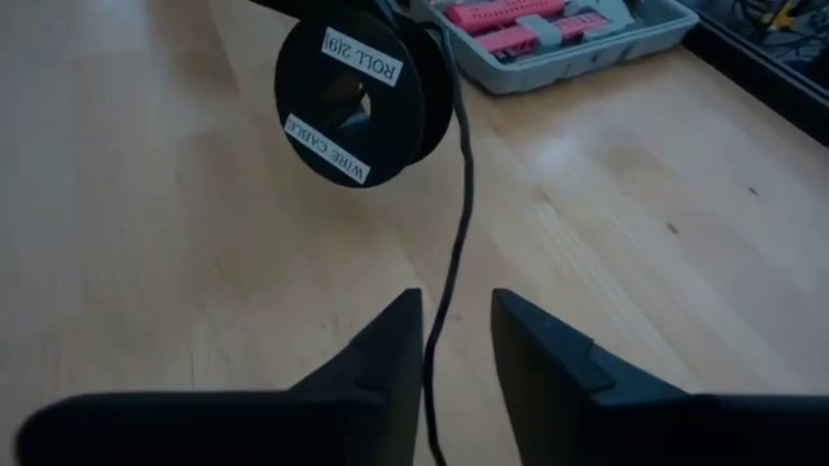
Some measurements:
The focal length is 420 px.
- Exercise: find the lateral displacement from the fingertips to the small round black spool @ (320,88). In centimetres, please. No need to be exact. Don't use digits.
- five centimetres left
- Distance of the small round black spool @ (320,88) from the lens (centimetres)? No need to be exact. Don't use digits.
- sixteen centimetres
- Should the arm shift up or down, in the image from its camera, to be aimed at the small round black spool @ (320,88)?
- up
